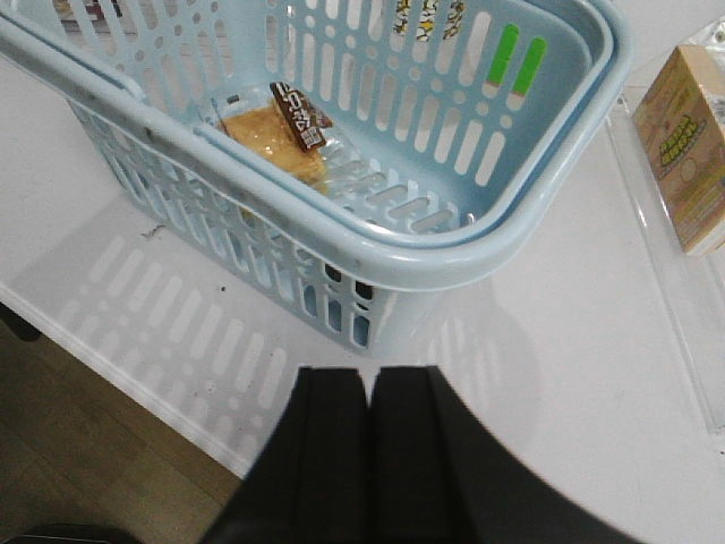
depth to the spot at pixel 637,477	14 inches
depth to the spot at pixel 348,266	9 inches
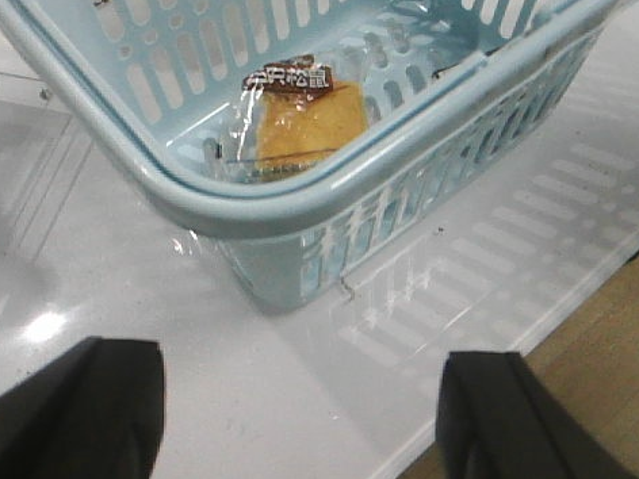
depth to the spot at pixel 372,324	16 inches
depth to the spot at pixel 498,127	15 inches
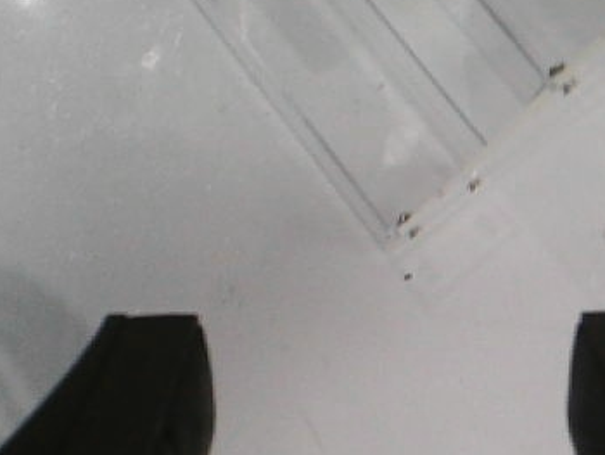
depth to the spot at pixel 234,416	13 inches
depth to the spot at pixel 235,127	14 inches
